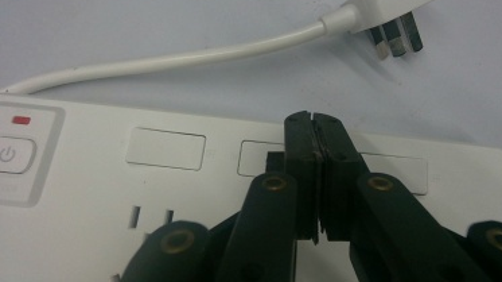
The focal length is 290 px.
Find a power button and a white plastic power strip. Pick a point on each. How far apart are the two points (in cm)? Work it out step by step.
Power button: at (16, 147), depth ~ 11.2 cm
White plastic power strip: at (117, 170), depth ~ 11.2 cm
Offset in the image plane ~ 4.0 cm
Depth offset = 11.2 - 11.2 = 0.0 cm
Distance = sqrt(offset in the image plane**2 + depth offset**2) = sqrt(4.0**2 + 0.0**2) = 4.0 cm
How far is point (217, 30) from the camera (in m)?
0.15
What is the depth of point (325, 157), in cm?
7.8
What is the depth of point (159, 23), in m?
0.15
